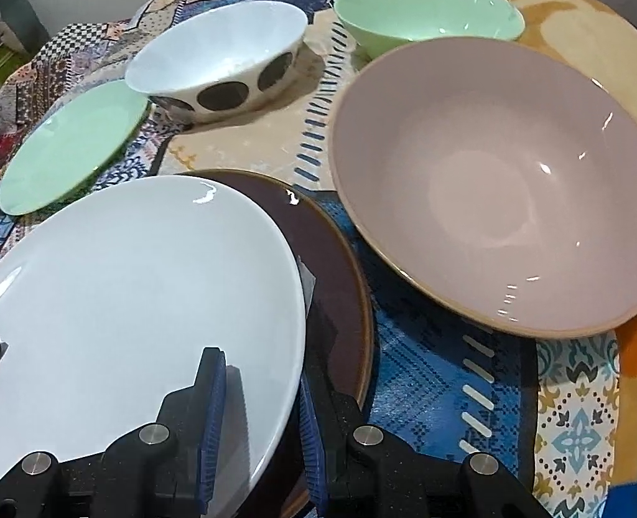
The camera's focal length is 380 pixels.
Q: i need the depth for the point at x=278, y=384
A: 11 centimeters
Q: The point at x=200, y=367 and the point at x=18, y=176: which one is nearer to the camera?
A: the point at x=200, y=367
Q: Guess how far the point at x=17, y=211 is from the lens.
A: 26 centimeters
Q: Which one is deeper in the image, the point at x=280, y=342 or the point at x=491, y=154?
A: the point at x=491, y=154
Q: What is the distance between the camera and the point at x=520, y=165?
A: 18 centimeters
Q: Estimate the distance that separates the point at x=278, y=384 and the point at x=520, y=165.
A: 17 centimeters
